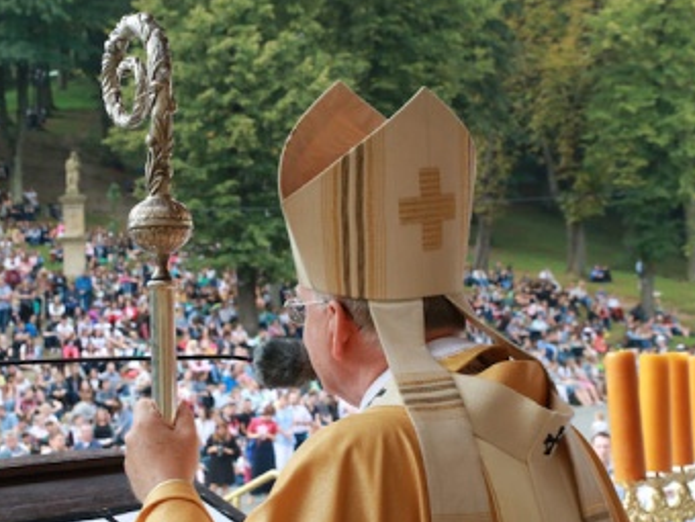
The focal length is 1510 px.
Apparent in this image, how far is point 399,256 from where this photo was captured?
1.44m

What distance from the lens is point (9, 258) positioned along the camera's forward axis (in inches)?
841

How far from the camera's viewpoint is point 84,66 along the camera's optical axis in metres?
24.9

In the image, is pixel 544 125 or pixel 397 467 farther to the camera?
pixel 544 125

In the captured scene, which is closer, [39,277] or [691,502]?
[691,502]

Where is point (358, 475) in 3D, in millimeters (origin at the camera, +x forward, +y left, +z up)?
(1327, -10, -189)

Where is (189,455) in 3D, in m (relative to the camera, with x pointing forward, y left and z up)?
(1.46, 0.15, -0.19)

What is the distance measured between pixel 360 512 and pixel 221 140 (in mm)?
19999

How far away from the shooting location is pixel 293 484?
1329 mm

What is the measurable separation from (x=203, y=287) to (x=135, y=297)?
1333mm

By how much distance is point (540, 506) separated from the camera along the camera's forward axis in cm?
146

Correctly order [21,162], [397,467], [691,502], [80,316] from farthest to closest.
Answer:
[21,162] → [80,316] → [691,502] → [397,467]

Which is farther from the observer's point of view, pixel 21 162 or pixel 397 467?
pixel 21 162

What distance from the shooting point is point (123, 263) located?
21.8 m

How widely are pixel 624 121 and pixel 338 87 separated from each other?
24579 mm

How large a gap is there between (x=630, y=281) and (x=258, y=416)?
454 inches

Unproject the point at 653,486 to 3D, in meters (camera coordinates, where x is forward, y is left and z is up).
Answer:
(2.61, -0.52, -0.39)

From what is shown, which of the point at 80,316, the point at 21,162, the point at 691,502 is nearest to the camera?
the point at 691,502

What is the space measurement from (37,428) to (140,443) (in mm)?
13423

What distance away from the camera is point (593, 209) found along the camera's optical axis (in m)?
25.8

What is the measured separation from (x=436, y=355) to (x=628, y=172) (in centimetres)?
2468

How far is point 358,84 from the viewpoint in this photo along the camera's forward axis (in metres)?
23.0

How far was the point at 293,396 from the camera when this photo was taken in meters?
15.7
